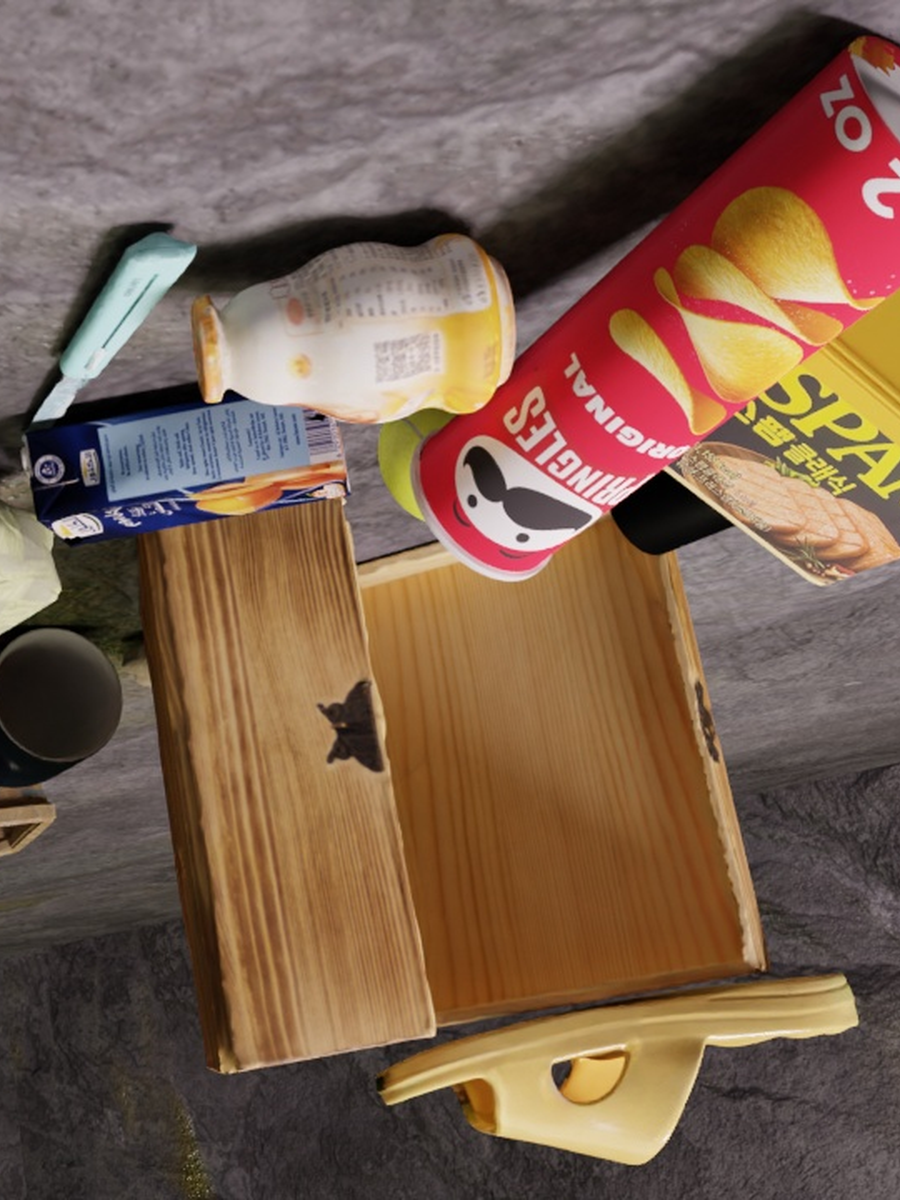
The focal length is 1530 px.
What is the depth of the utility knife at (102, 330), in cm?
57.2
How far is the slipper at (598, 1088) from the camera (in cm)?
78.7
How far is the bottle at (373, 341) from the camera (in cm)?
53.2
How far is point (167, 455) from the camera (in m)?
0.629
